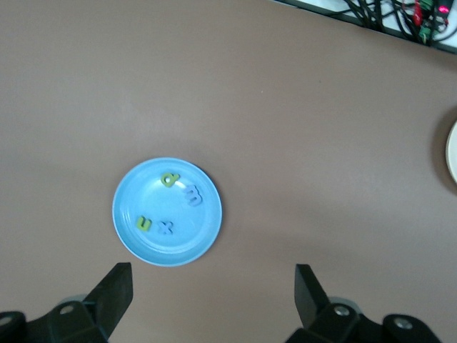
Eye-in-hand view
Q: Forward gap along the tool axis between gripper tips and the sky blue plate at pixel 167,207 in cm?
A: I'd say 35.7 cm.
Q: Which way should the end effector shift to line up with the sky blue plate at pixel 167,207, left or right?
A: From what I can see, left.
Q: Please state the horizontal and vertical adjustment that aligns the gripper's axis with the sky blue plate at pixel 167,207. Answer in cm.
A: Move the gripper 11.0 cm left and 3.1 cm down.
